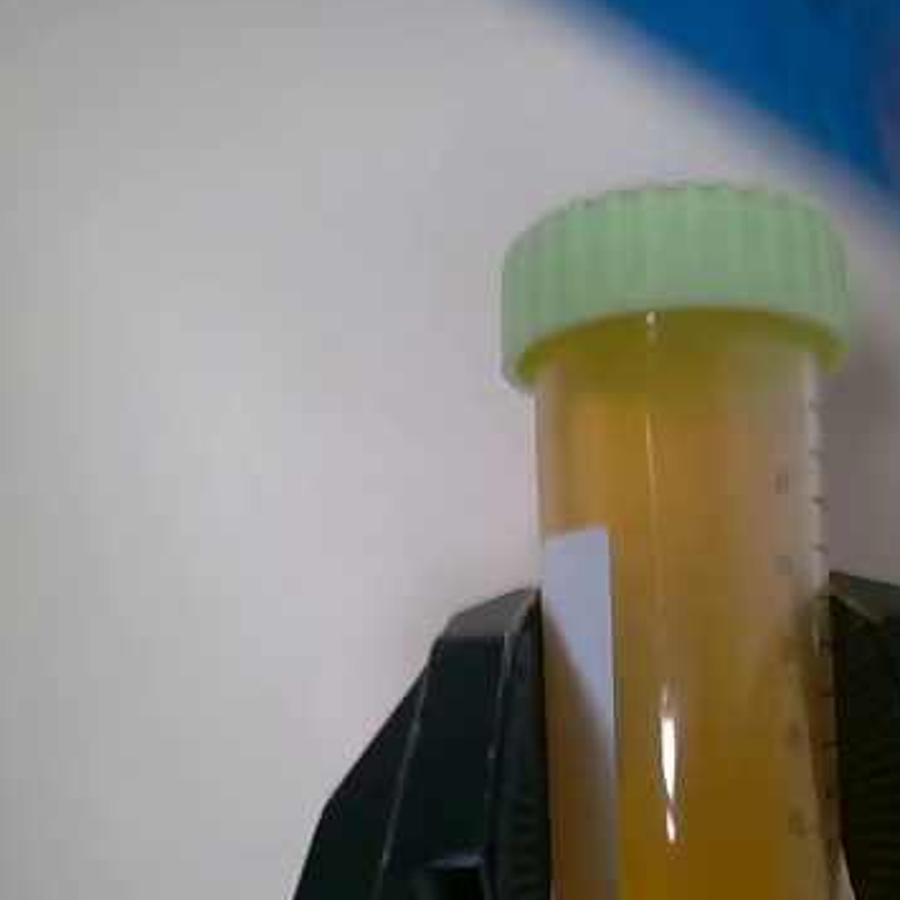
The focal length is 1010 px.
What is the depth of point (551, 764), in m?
0.089
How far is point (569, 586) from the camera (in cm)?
8.8
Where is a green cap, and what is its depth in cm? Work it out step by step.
Location: (660, 247)
Edges: (504, 290), (843, 268)
Size in the image = sqrt((843 - 504)^2 + (290 - 268)^2) = 340 px
Real size ≈ 3.1 cm
Distance = focal length * real size / size in the image = 1010 * 3.1 / 340 = 9.2 cm
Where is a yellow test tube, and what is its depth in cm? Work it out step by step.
Location: (675, 315)
Edges: (543, 607), (825, 607)
Size in the image = 825 - 543 = 282 px
Real size ≈ 2.5 cm
Distance = focal length * real size / size in the image = 1010 * 2.5 / 282 = 9.0 cm
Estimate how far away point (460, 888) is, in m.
0.064
